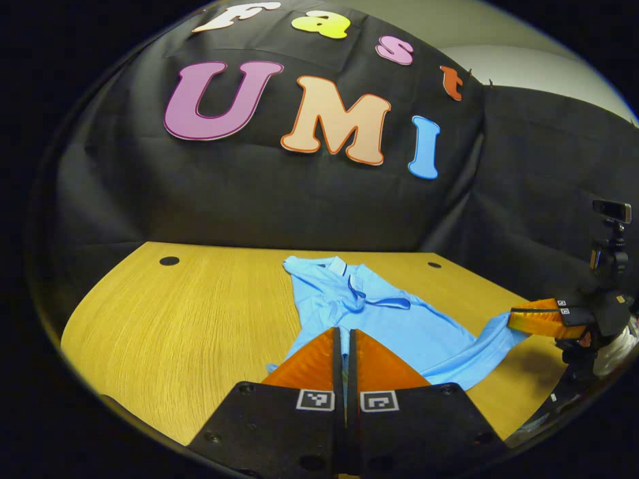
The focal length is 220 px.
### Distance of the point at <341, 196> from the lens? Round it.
Approximately 66 centimeters.

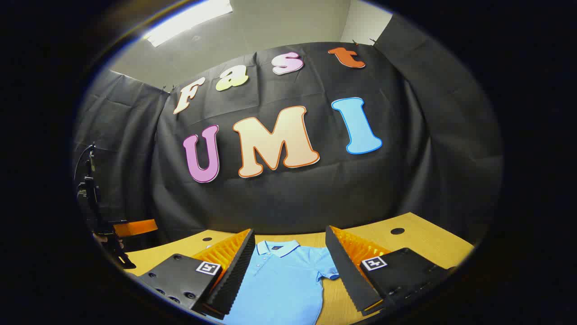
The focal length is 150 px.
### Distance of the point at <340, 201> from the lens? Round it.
Approximately 56 centimeters.

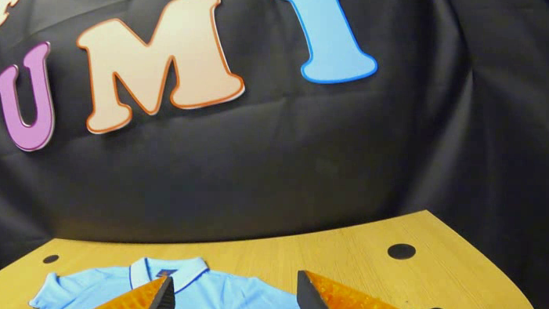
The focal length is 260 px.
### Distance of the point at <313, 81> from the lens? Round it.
Approximately 49 centimeters.

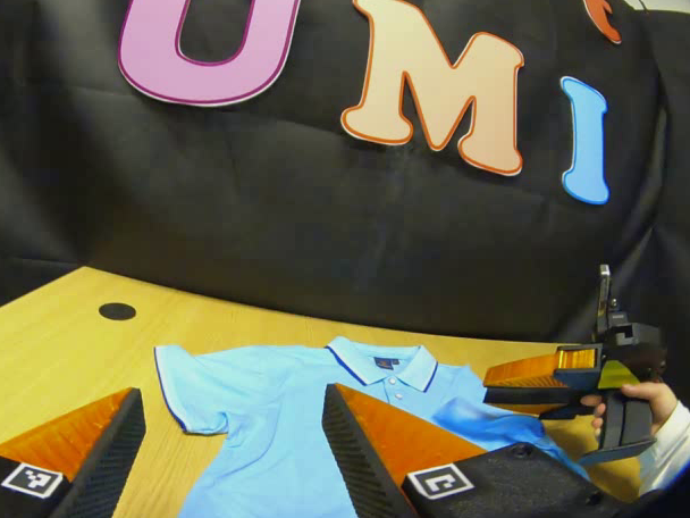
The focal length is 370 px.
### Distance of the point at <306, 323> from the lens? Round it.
Approximately 57 centimeters.

